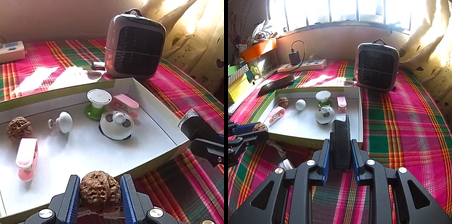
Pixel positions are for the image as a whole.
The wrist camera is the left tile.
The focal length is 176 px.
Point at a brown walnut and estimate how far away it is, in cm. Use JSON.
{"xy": [100, 192], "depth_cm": 10.2}
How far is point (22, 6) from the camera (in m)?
0.379
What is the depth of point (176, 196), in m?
0.187
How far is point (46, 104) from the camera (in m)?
0.235
